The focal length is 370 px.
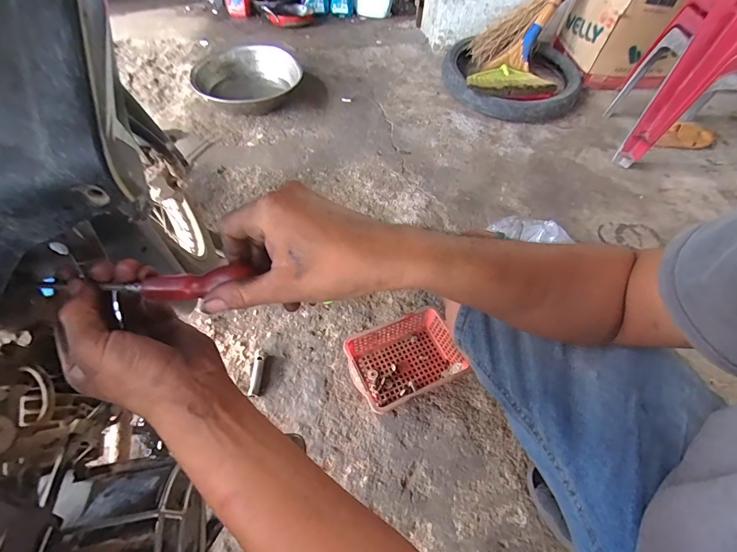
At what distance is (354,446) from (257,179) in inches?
30.94

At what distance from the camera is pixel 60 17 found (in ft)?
0.732

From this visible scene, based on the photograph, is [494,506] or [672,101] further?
[672,101]

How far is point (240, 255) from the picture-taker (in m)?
0.292

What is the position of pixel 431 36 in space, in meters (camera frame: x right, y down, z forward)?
(0.255, -0.965, 1.471)

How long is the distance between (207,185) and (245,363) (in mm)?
577

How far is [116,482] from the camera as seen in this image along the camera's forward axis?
0.329 meters

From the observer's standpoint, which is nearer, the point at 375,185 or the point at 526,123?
the point at 375,185

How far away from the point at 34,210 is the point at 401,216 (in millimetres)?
853

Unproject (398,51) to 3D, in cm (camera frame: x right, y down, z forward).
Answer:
(12.6, -93.1, 151.3)

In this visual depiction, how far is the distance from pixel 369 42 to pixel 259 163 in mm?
803

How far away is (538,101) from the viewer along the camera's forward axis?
4.096 ft

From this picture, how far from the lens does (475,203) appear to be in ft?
3.497

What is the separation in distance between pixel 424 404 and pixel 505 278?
0.516m

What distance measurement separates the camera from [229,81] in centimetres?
128.0

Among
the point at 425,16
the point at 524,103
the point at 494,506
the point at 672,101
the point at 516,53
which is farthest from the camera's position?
the point at 425,16

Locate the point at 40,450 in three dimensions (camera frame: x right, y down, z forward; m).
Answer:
(-0.271, 0.144, 0.302)

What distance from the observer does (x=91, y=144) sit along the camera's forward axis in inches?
9.23

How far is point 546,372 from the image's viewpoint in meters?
0.403

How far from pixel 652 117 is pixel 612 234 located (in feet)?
1.179

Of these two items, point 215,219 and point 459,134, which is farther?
point 459,134

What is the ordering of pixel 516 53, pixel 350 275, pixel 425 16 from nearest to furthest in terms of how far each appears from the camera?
pixel 350 275, pixel 516 53, pixel 425 16

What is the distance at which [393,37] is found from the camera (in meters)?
1.553
